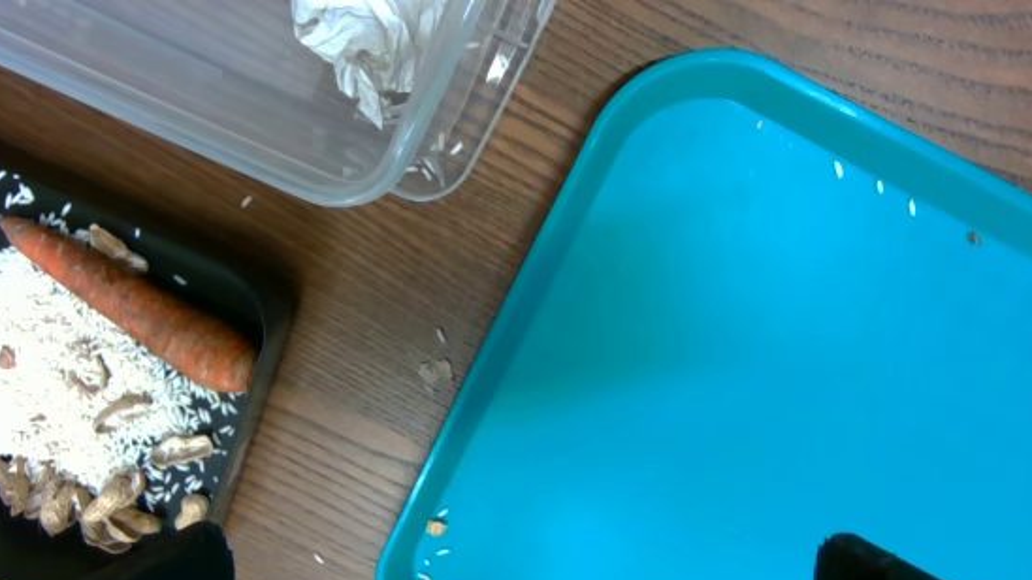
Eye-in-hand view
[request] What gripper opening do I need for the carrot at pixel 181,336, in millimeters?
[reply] 21 millimeters
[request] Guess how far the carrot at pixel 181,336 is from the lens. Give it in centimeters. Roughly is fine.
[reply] 25 centimeters
